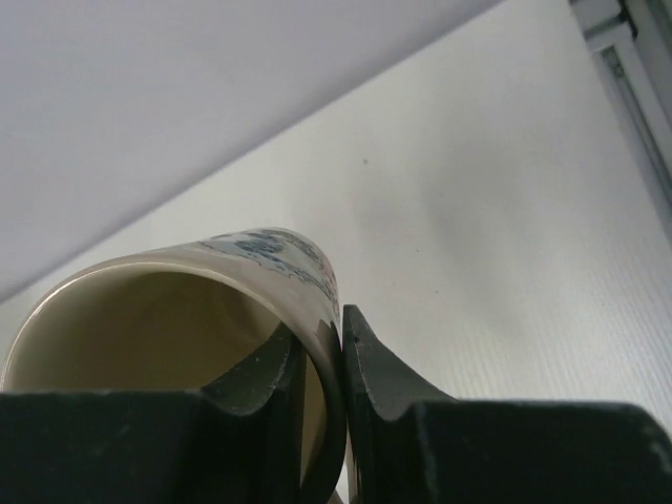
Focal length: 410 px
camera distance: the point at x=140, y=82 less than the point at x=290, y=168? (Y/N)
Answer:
Y
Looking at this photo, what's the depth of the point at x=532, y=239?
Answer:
11.0 in
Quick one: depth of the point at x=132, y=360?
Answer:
5.8 in
